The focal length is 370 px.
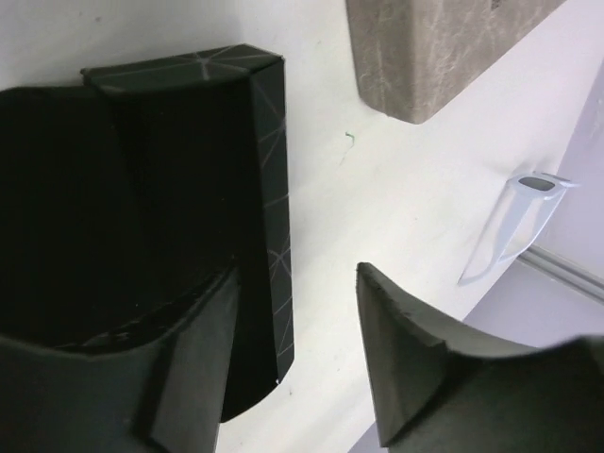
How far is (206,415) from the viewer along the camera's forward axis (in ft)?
0.329

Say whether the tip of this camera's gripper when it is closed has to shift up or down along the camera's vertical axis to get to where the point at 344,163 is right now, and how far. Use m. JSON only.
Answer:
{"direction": "up", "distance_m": 0.050}

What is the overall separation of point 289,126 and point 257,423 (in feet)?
0.753

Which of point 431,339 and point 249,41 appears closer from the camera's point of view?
point 431,339

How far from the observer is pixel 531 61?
28.3 cm

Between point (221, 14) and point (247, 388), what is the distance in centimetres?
15.9

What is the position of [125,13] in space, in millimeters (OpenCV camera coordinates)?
(-47, -57, 97)

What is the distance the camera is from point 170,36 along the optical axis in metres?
0.107

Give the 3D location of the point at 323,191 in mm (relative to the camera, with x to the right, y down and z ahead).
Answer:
(11, -19, 191)

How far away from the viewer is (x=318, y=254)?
21.9cm

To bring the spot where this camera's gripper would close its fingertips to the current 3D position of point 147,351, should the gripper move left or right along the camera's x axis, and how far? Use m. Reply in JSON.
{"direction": "left", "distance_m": 0.025}

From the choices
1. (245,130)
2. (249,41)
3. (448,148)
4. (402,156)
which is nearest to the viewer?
(245,130)

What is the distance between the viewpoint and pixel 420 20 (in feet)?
0.414

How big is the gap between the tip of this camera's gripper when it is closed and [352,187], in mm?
77

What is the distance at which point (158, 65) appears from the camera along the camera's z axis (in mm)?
102

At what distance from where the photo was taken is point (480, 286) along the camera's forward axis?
22.70 inches

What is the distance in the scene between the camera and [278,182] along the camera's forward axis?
0.121m

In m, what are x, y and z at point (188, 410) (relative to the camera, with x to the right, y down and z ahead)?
(-0.026, 0.042, 0.084)

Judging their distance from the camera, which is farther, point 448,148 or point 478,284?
point 478,284

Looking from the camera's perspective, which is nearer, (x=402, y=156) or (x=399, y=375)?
(x=399, y=375)

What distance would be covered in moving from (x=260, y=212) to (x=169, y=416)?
6.6cm

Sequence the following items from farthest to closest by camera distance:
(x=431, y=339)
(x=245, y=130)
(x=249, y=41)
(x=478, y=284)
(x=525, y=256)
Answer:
(x=525, y=256), (x=478, y=284), (x=249, y=41), (x=245, y=130), (x=431, y=339)

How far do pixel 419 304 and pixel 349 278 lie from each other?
0.530ft

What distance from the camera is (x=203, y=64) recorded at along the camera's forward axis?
0.330ft

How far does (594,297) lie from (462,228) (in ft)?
1.493

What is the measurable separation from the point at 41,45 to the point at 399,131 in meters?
0.171

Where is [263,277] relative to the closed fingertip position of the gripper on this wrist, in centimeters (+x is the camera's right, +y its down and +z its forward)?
(-1.3, 0.2, -0.8)
